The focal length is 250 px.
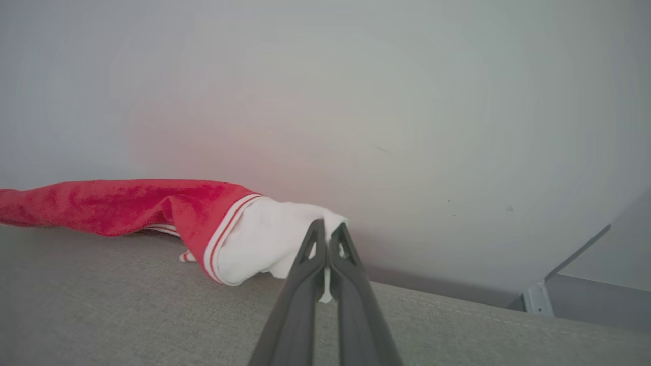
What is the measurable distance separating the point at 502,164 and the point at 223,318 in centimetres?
28.1

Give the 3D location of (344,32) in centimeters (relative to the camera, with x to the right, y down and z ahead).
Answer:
(1.4, -11.3, 18.8)

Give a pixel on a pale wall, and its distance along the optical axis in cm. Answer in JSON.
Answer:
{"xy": [356, 101], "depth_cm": 22.5}

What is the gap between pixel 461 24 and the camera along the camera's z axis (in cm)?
17.1

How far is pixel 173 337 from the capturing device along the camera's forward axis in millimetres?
175

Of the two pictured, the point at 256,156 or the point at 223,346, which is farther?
the point at 256,156

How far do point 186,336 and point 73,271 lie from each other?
5.54 inches

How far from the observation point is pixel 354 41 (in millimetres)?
191

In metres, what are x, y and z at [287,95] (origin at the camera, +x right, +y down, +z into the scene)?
(-0.035, -0.081, 0.233)

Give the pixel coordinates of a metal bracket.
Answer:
(536, 300)

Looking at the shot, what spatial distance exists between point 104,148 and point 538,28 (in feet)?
1.58

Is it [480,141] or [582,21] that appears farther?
[480,141]

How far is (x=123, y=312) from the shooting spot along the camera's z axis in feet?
0.62

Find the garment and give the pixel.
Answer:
(122, 203)

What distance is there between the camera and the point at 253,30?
0.20m

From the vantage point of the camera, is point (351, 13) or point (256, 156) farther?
point (256, 156)

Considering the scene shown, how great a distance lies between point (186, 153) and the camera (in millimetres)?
313

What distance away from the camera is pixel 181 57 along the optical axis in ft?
0.74

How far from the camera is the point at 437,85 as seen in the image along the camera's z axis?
0.20m

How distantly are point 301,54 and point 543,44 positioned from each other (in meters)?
0.18
